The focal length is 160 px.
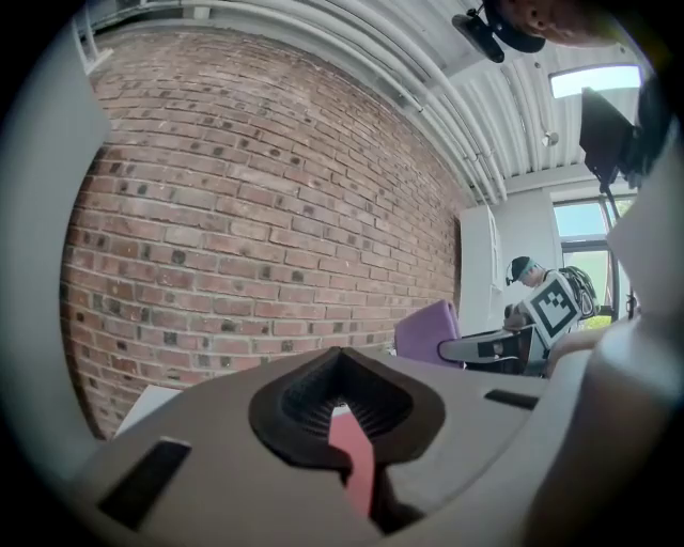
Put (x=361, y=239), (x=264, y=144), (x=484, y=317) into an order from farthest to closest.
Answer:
(x=484, y=317) > (x=361, y=239) > (x=264, y=144)

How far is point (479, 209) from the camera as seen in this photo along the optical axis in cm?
109.8

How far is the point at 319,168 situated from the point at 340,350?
66.2cm

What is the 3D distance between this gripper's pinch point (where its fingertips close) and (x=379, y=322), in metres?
0.671

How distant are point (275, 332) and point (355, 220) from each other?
52.7cm

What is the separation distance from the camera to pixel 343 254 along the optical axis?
0.626 m

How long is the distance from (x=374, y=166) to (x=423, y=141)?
3.039ft

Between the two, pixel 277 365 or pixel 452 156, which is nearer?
pixel 277 365

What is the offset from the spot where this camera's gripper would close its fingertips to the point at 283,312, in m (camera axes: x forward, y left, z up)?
(0.387, 0.193, -0.083)

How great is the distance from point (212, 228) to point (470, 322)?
5.444 ft

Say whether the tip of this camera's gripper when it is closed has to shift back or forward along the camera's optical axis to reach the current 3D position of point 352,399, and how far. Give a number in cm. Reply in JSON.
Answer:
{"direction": "back", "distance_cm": 2.2}

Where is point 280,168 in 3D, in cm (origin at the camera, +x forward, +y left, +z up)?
(48.8, 21.1, 36.0)

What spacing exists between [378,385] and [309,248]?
51.5 cm

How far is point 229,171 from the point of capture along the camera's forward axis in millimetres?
399

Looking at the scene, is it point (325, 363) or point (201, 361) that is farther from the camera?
point (201, 361)

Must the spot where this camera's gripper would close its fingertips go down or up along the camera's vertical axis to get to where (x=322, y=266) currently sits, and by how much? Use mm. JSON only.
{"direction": "up", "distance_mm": 68}

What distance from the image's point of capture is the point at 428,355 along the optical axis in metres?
0.201

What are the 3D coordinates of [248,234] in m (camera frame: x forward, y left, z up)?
(0.441, 0.279, 0.110)

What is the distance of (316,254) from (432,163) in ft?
4.555

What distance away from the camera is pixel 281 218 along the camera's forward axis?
497mm

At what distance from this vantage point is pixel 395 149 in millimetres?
860

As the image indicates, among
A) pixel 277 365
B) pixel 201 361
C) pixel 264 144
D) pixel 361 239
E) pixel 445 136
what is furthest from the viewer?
pixel 445 136

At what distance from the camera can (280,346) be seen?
0.485 meters

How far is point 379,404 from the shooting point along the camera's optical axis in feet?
0.220

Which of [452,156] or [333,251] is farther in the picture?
[452,156]

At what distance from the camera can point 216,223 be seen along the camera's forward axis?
39.0 centimetres

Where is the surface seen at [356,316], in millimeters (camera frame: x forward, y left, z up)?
(654, -66, -193)
